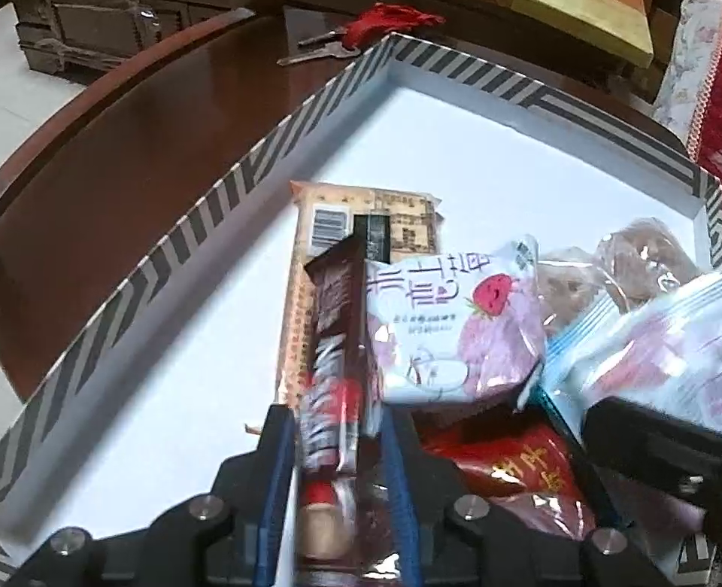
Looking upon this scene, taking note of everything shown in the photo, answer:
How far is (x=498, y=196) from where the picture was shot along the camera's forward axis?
23.0cm

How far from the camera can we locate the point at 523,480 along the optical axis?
122mm

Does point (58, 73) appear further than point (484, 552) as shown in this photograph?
Yes

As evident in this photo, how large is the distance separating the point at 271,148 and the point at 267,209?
0.028 meters

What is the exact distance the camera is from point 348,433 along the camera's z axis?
119mm

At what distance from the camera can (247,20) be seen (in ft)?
1.095

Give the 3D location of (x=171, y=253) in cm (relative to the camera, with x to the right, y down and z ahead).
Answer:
(-7.0, -1.5, 16.0)

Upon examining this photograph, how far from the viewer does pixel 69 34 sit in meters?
0.822

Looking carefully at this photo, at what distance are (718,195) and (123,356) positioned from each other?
0.313m

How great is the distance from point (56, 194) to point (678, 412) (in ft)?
0.979

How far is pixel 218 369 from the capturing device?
0.167 metres

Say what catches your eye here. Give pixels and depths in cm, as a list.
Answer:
- dark wafer bar (335, 354): 13.3 cm
- striped-rimmed box (162, 264): 15.7 cm

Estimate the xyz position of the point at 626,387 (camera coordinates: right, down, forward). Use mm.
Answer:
(76, 26, 113)

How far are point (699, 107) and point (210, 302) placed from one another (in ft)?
1.599

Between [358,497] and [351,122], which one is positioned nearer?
[358,497]

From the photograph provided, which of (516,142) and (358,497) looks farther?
(516,142)

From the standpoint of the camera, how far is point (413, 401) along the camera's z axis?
0.124 meters

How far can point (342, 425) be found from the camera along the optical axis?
0.119m
